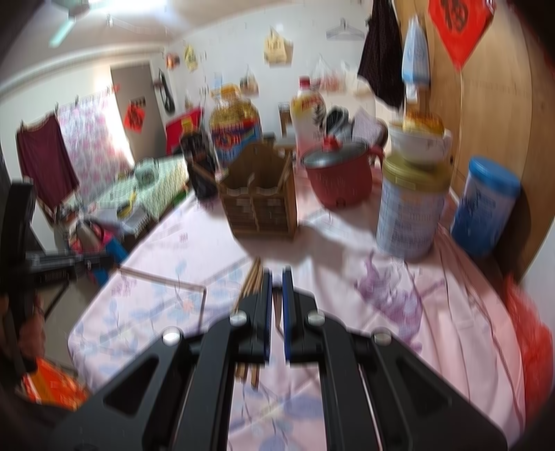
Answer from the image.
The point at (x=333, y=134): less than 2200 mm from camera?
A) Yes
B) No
A
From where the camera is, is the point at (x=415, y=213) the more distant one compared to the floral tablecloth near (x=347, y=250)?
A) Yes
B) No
B
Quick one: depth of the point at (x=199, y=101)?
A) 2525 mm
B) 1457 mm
A
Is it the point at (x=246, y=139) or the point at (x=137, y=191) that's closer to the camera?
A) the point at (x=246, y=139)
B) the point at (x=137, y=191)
A
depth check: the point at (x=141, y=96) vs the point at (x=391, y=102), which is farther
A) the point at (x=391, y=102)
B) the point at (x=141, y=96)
B
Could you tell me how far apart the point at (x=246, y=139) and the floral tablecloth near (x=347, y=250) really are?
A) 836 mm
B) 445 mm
B
